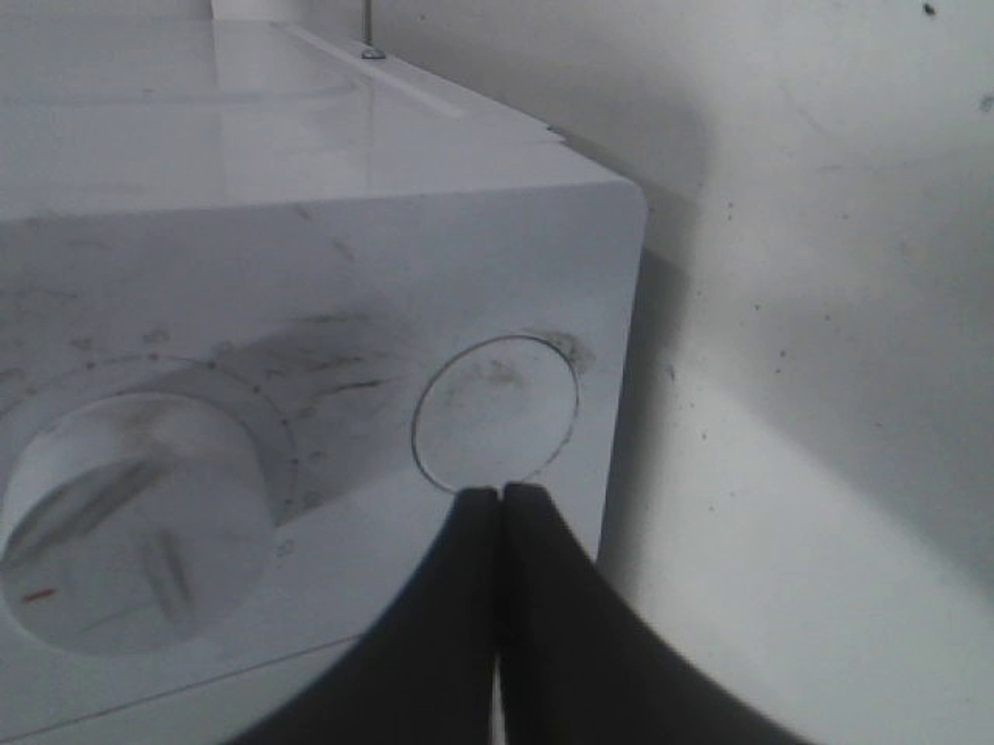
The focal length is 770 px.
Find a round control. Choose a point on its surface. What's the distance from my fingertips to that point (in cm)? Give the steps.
Where the fingertips would meet: pixel (497, 543), depth ≈ 12.0 cm
Round control: pixel (135, 523), depth ≈ 11.1 cm
Forward = object depth - fingertip depth = 11.1 - 12.0 = -0.9 cm
Right of the fingertips ≈ -5.1 cm
Down from the fingertips ≈ -0.5 cm
Total distance = √(forward² + right² + down²) = √((-0.9)² + (-5.1)² + (-0.5)²) = 5.2 cm
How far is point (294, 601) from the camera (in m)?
0.150
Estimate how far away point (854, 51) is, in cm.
12.2
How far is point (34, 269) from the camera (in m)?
0.108
